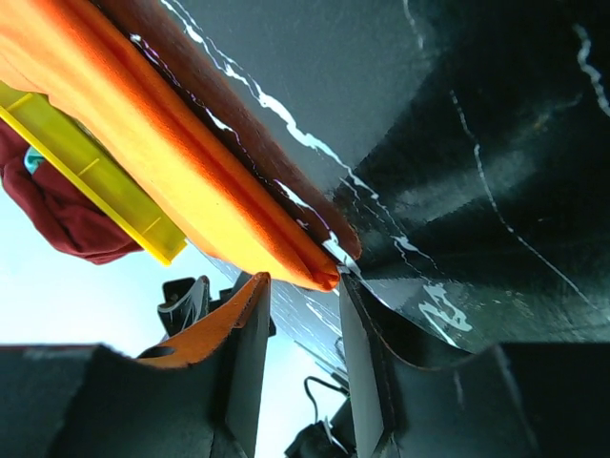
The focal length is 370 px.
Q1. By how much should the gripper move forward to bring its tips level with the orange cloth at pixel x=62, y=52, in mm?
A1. Approximately 43 mm.

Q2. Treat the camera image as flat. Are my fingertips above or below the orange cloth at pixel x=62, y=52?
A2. Below.

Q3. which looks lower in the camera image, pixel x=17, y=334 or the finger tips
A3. Pixel x=17, y=334.

